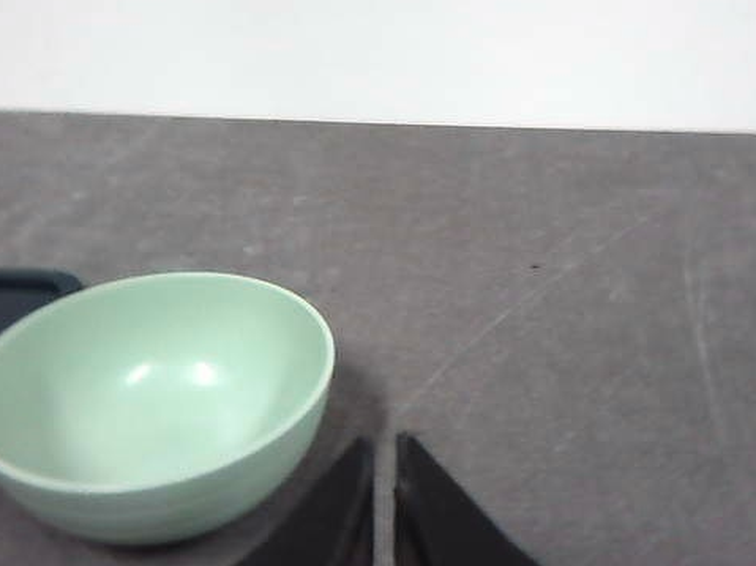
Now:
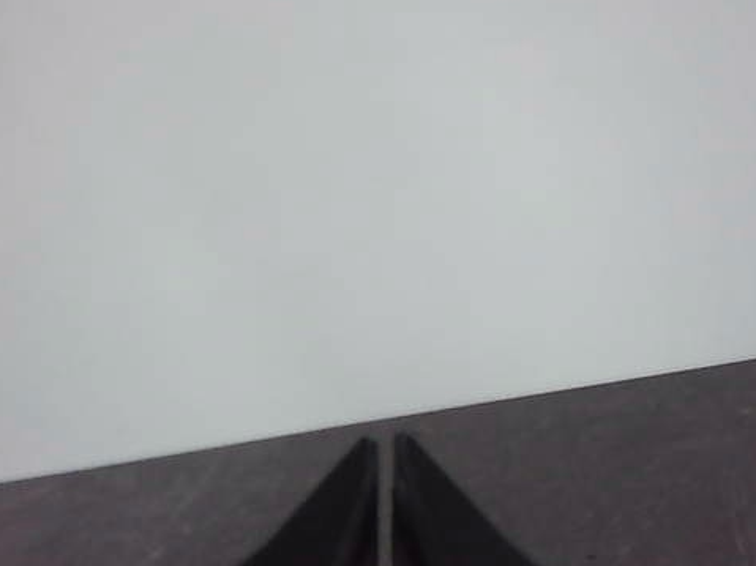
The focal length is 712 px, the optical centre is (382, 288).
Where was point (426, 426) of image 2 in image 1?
[387, 136]
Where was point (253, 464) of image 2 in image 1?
[194, 137]
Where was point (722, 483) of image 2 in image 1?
[681, 227]
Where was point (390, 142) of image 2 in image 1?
out of view
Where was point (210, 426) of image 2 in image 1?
[151, 91]
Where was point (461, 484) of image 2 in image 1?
[414, 189]
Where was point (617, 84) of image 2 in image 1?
out of view
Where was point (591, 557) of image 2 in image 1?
[535, 266]
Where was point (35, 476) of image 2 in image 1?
out of view
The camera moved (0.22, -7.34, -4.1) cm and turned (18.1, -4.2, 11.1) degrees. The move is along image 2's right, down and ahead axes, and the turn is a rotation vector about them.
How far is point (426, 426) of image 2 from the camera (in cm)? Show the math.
Same point in image 1: (387, 136)
Lens distortion: small
Corrected for the turn = (387, 136) rotated by (-18.1, 4.2, -11.1) degrees = (432, 359)
Disparity in y = 359 - 426 = -67 px
Pixels from centre = 359 - 288 = 71 px
Depth = (focal length × move down - pixels from centre × move ahead) / disparity = (712 × (-7.34) - 71 × (-4.1)) / (-67) = (-5226.08 - (-291.1)) / (-67) = -4934.98 / (-67) = 73.7 cm
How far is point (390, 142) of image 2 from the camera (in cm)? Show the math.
Same point in image 1: out of view, so can't triangulate
Depth by eye ≈ 70.7 cm
